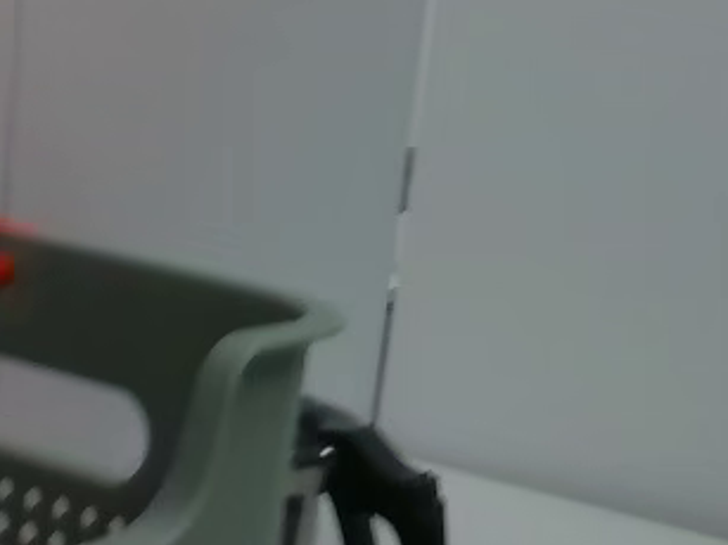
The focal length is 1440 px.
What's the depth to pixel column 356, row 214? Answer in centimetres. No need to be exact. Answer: 90
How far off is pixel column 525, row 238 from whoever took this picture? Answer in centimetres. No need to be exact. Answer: 93
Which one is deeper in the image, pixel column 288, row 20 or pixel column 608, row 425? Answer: pixel column 608, row 425
